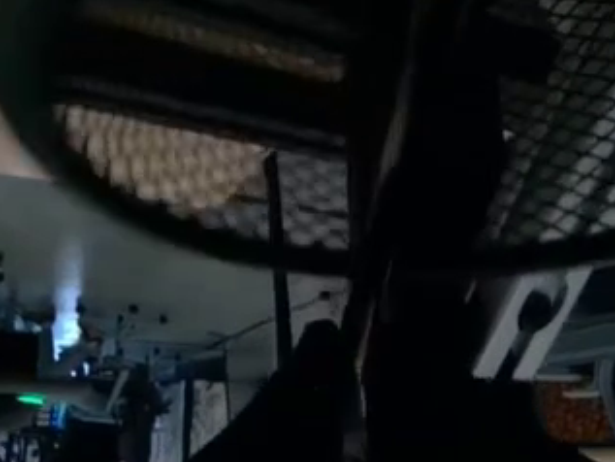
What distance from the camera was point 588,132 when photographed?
5.11 inches

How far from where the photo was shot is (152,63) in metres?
0.190

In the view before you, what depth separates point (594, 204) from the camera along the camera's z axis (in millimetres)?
132

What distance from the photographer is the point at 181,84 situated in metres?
0.194

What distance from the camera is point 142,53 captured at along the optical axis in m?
0.189

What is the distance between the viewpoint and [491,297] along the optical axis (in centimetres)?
14.2

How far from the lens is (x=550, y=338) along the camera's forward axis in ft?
0.482

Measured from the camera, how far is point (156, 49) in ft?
0.620

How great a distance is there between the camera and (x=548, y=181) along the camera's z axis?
0.134 metres
